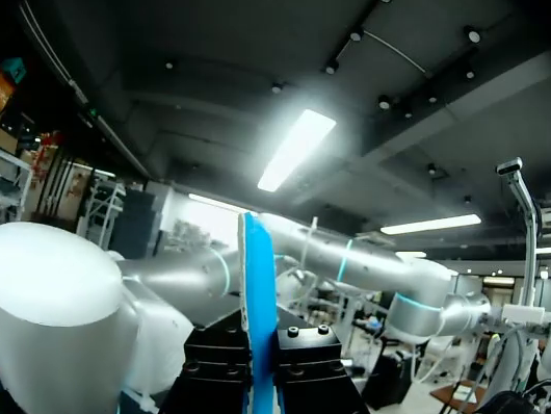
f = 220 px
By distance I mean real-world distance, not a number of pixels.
* **point (102,112) ↔ point (188,216) distance:** 9.8 feet
* **point (102,112) z distance from camera:** 7.7 feet
* **depth of point (362,215):** 14.9 feet
* **depth of point (190,78):** 7.3 feet
* **z offset point (188,216) from point (320,188):** 3.8 feet
* **farther from viewpoint point (184,228) vs point (254,112):** point (184,228)
* **distance point (254,112) to point (190,78):** 3.1 feet
